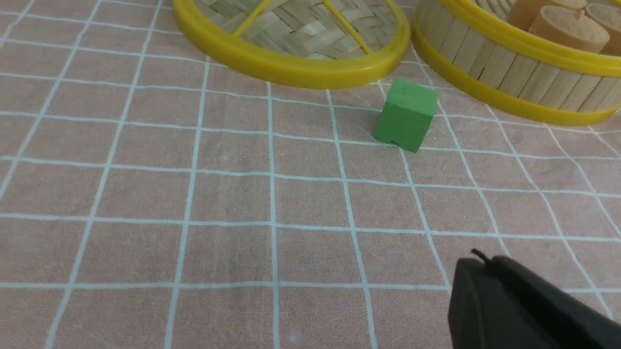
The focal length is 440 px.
Not the length, the width: how wide is the green cube?
(a) 7.1 cm
(b) 4.9 cm
(c) 3.4 cm
Answer:
(c)
Distance of the round steamer basket at pixel <311, 44> from the lens?
(a) 63.8 cm
(b) 35.5 cm
Answer:
(b)
What's the straight distance from the green cube at pixel <408, 110> over to the round steamer basket at pixel <311, 44>?
(a) 7.3 cm
(b) 10.6 cm
(c) 15.5 cm
(d) 22.5 cm
Answer:
(b)
